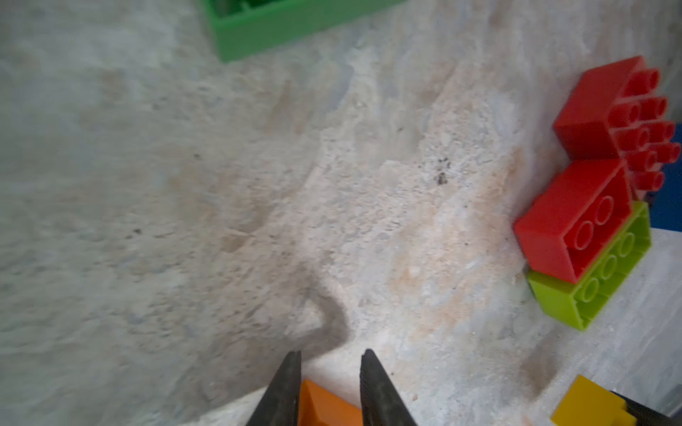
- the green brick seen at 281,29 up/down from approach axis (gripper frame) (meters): up: 0.102
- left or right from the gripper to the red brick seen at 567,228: right
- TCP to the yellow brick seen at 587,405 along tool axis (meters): 0.026
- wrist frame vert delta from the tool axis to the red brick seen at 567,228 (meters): up: 0.040
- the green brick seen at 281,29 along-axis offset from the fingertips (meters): 0.014
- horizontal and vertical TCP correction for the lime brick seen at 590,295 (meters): right: 0.134, then up: 0.001
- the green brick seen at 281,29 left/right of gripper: left
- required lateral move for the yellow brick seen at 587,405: right
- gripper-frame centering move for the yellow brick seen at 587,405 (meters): right: 0.167, then down: 0.081
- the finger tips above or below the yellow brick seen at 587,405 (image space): above
